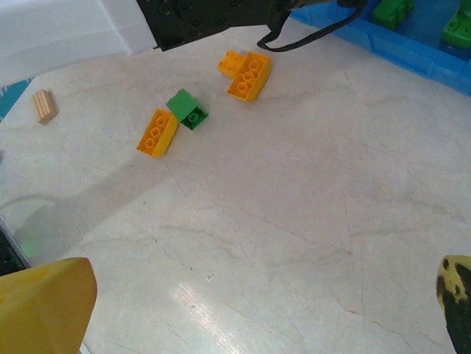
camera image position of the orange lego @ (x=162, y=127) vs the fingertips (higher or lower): Higher
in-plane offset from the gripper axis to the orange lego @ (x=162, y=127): 13.3 cm left, 11.2 cm down
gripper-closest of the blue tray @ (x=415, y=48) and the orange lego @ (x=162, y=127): The blue tray
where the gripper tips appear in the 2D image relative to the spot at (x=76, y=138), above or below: Below
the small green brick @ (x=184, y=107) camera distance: 44.5 cm
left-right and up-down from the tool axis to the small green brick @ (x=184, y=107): 9.9 cm left, 8.1 cm down
